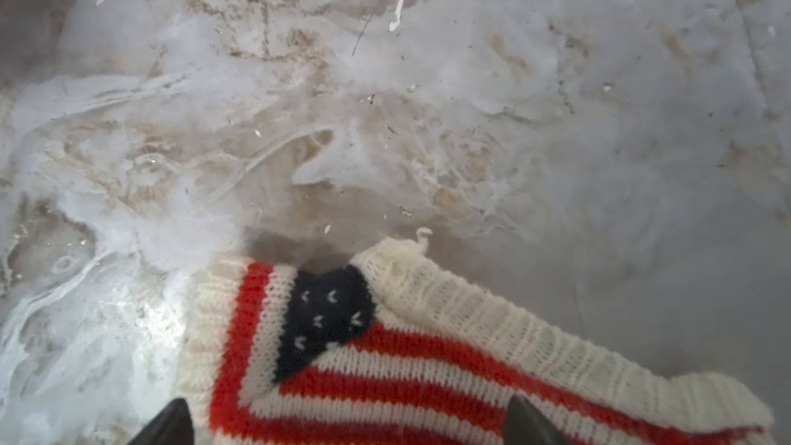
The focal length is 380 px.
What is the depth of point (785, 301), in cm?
12.0
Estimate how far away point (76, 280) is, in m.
0.138
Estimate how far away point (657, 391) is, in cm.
11.5
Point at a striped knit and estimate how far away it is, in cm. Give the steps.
Location: (348, 408)
Opposite edges: (182, 390), (747, 390)
Span in the image = 747 − 182 = 565 px
Physical span ≈ 16.9 cm
Distance = focal length × physical span ÷ span in the image = 380 × 16.9 ÷ 565 = 11.4 cm
